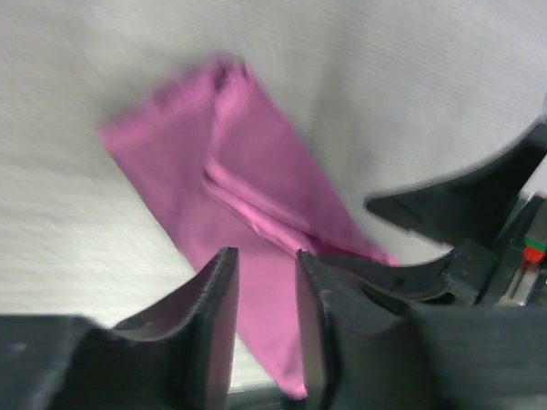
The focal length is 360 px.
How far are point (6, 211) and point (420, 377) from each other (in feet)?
0.69

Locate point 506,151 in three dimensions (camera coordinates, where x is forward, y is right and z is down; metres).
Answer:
(0.178, 0.117, -0.027)

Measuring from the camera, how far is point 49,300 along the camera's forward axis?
0.662 feet

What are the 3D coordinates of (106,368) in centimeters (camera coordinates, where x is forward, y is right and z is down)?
(3.7, -1.8, 1.7)

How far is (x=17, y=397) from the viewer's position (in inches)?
1.13

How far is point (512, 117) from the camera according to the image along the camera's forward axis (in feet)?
1.08

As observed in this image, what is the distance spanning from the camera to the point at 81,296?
0.21 meters

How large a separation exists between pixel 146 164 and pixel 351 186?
0.491 feet

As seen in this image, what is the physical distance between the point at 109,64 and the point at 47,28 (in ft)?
0.09

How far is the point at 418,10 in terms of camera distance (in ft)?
0.81

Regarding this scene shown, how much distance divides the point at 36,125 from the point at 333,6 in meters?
0.18

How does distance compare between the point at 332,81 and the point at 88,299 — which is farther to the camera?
the point at 332,81

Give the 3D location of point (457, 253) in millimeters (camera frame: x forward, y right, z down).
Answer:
(132, 69, 18)

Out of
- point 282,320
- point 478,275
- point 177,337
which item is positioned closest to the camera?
point 177,337

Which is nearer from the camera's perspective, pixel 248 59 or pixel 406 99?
pixel 248 59

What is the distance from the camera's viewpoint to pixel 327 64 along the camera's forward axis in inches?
9.09

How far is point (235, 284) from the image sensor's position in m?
0.13

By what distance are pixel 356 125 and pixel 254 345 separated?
177 millimetres

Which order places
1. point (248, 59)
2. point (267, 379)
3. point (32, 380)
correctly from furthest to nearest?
point (267, 379), point (248, 59), point (32, 380)

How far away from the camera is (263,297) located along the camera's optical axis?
25.0cm

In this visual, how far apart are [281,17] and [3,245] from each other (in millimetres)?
197

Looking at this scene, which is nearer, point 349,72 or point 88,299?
point 88,299

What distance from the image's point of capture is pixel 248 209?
221 millimetres
